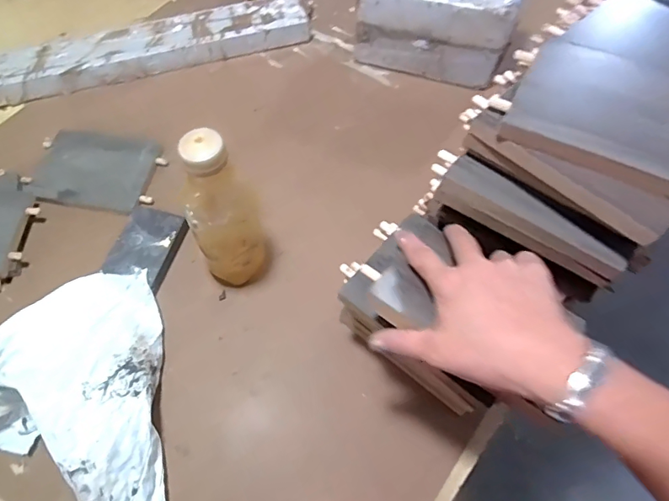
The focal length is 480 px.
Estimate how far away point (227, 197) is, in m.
0.451
